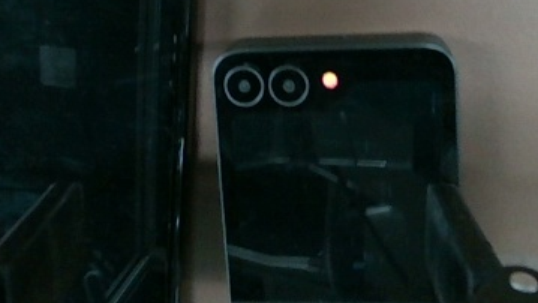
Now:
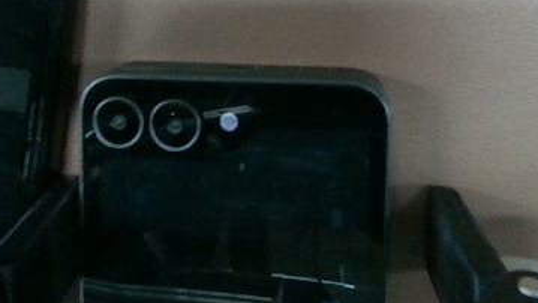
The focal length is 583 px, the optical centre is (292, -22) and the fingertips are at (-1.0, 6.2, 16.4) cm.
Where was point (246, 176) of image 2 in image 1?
[346, 121]
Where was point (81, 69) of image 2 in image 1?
[204, 45]
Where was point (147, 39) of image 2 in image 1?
[255, 17]
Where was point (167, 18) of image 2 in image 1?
out of view
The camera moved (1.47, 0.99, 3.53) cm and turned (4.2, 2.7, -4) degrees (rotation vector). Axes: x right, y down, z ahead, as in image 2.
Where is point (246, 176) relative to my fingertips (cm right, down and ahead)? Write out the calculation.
Same point in image 1: (346, 121)
Lens distortion: small
Without the rotation = (346, 121) rotated by (-4.2, -2.7, 4) degrees = (307, 169)
Disparity in x = 307 − 246 = 61 px
Pixels from centre = 307 − 292 = 15 px
Depth = (focal length × move right − pixels from centre × move ahead) ÷ disparity = (583 × 1.47 − 15 × 3.53) ÷ 61 = (857.01 − 52.95) ÷ 61 = 804.06 ÷ 61 = 13.2 cm
Right of the camera = (x − centre x) × depth ÷ focal length = (246 − 292) × 13.2 ÷ 583 = -1.0 cm
Down from the camera = (y − centre y) × depth ÷ focal length = (176 − (-22)) × 13.2 ÷ 583 = 4.5 cm
Offset = (right, down, depth) − fingertips = (-1.0, 4.5, 13.2) − (-1.0, 6.2, 16.4) = (0.0, -1.7, -3.2) cm
Between the fingers? no
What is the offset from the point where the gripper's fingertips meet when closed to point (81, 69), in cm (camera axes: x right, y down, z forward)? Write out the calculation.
Same point in image 1: (204, 45)
Lens distortion: small
Without the rotation = (204, 45) rotated by (-4.2, -2.7, 4) degrees = (168, 82)
Disparity in x = 168 − 81 = 87 px
Pixels from centre = 168 − 292 = -124 px
Depth = (focal length × move right − pixels from centre × move ahead) ÷ disparity = (583 × 1.47 − (-124) × 3.53) ÷ 87 = (857.01 − (-437.72)) ÷ 87 = 1294.73 ÷ 87 = 14.9 cm
Right of the camera = (x − centre x) × depth ÷ focal length = (81 − 292) × 14.9 ÷ 583 = -5.4 cm
Down from the camera = (y − centre y) × depth ÷ focal length = (69 − (-22)) × 14.9 ÷ 583 = 2.3 cm
Offset = (right, down, depth) − fingertips = (-5.4, 2.3, 14.9) − (-1.0, 6.2, 16.4) = (-4.4, -3.9, -1.5) cm
Between the fingers? no
